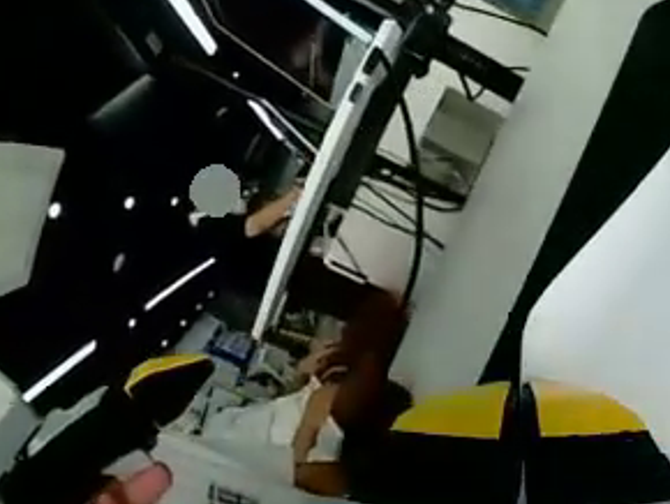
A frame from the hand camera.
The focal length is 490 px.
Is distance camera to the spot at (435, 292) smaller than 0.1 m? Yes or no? No.
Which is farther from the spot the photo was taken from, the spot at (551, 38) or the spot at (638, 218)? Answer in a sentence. Looking at the spot at (551, 38) and the spot at (638, 218), the one further back is the spot at (551, 38).
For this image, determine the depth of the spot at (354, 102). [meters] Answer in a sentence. The z-distance from the camera to the spot at (354, 102) is 0.353 m.
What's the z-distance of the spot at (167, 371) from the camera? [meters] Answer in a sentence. Along the camera's viewing axis, the spot at (167, 371) is 0.212 m out.
